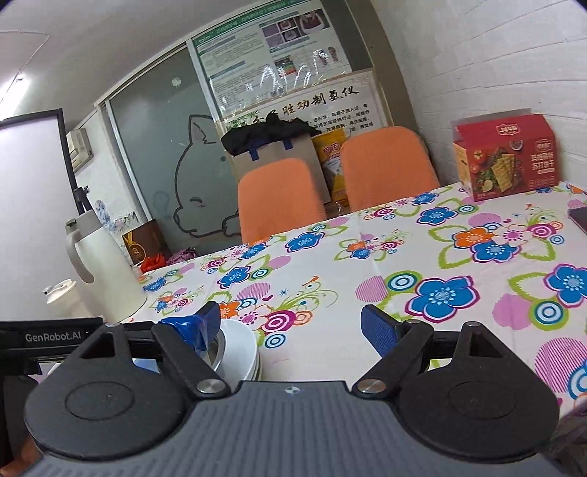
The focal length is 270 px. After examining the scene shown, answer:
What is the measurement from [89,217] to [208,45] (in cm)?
135.9

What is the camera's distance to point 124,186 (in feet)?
5.78

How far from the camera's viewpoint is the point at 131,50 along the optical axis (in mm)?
1108

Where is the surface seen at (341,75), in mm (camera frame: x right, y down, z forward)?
(258, -897, 1286)

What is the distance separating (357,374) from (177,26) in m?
1.75

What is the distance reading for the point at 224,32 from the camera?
1234 millimetres

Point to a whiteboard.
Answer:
(32, 205)

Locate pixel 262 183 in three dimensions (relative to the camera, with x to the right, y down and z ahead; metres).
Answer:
(-0.128, -0.236, 1.120)

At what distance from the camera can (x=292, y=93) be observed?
1369 mm

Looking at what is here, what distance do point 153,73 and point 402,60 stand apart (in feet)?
5.04

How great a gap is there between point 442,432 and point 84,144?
248.1cm

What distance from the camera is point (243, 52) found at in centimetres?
128.9

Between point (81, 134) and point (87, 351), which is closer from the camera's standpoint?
point (87, 351)

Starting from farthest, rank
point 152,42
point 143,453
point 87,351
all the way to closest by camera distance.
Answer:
point 152,42, point 87,351, point 143,453

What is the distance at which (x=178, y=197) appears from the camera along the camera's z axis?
1753 millimetres

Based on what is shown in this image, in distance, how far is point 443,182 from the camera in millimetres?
1219

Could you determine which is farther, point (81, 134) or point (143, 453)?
point (81, 134)

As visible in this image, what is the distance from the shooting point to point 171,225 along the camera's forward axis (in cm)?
184.4
